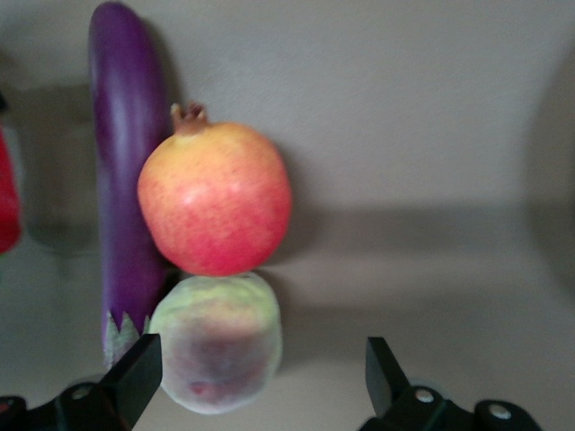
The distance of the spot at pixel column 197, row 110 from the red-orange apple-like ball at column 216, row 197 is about 44 millimetres.
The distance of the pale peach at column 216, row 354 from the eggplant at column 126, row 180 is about 105 millimetres.
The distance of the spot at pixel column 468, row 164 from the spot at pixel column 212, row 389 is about 188 millimetres.
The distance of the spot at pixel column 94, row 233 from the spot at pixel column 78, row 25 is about 136 millimetres.
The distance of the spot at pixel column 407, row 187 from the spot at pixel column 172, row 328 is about 154 millimetres.
